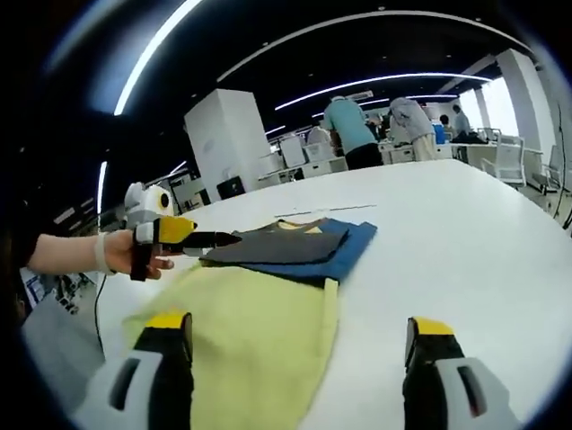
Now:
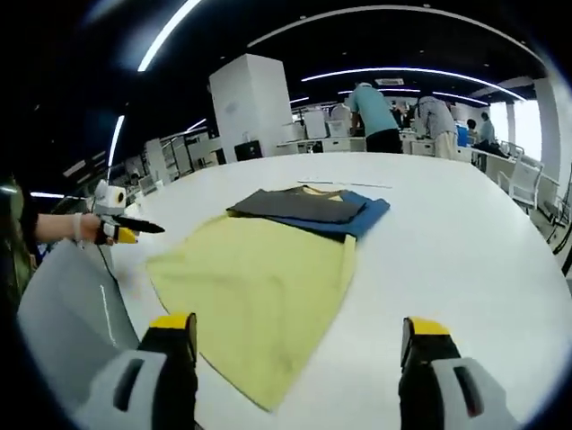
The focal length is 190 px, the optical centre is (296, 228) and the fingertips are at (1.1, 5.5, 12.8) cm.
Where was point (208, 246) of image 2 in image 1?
[179, 303]
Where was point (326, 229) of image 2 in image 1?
[303, 274]
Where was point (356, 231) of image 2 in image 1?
[338, 271]
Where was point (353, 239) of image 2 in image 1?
[334, 283]
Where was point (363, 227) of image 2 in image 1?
[347, 261]
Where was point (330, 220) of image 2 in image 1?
[307, 261]
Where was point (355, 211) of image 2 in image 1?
[335, 244]
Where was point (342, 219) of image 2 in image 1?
[321, 258]
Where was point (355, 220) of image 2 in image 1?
[336, 256]
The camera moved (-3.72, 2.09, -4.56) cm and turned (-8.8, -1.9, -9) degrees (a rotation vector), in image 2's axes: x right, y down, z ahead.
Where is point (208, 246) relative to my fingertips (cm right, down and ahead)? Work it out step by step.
Match in image 1: (179, 303)
Lens distortion: too large to triangulate
Estimated depth ≈ 32.4 cm
Right of the camera ≈ -16.3 cm
Down from the camera ≈ 3.2 cm
From the fingertips = (right, down, depth) - fingertips = (-16.3, 3.2, 32.4) - (1.1, 5.5, 12.8) = (-17.4, -2.3, 19.6) cm
Is that point where the fingertips would close? no
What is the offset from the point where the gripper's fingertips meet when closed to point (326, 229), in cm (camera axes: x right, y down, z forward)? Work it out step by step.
Match in image 1: (303, 274)
Lens distortion: small
Without the rotation = (303, 274) rotated by (8.8, 1.9, 9) degrees = (304, 245)
Disparity in x = 304 - 326 = -22 px
Pixels from centre = 304 - 296 = 8 px
Depth = (focal length × move right - pixels from centre × move ahead) / disparity = (190 × (-3.72) - 8 × (-4.56)) / (-22) = (-706.8 - (-36.48)) / (-22) = -670.32 / (-22) = 30.5 cm
Right of the camera = (x - centre x) × depth / focal length = (326 - 296) × 30.5 / 190 = 4.8 cm
Down from the camera = (y - centre y) × depth / focal length = (229 - 228) × 30.5 / 190 = 0.2 cm
From the fingertips = (right, down, depth) - fingertips = (4.8, 0.2, 30.5) - (1.1, 5.5, 12.8) = (3.7, -5.3, 17.7) cm
Is that point where the fingertips would close? no
